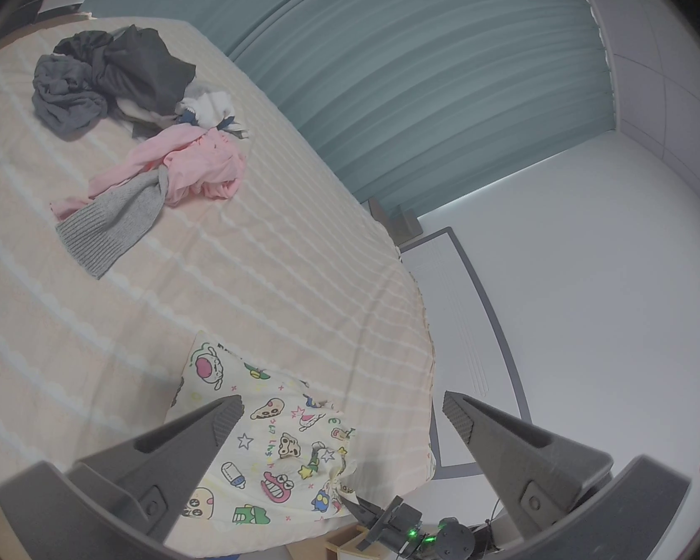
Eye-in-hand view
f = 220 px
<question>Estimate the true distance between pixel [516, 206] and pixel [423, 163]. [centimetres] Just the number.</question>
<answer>74.2</answer>
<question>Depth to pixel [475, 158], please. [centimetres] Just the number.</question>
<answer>139.3</answer>
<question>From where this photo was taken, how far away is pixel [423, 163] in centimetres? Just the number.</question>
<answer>146.9</answer>
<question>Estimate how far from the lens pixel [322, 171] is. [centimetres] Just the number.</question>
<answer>101.9</answer>
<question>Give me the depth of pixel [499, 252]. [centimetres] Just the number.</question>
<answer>118.5</answer>
